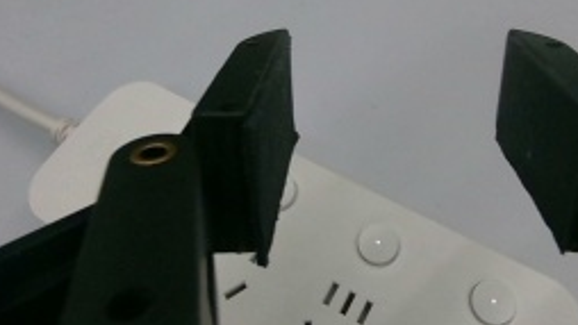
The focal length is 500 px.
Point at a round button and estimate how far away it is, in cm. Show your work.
Location: (490, 298)
Edges: (472, 303), (515, 303)
Size in the image = 515 - 472 = 43 px
Real size: about 1.4 cm
Distance = focal length * real size / size in the image = 500 * 1.4 / 43 = 16.3 cm
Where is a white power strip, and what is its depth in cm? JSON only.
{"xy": [381, 289], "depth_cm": 16.6}
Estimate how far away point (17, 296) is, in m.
0.066
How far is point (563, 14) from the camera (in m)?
0.271
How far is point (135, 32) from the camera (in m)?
0.270
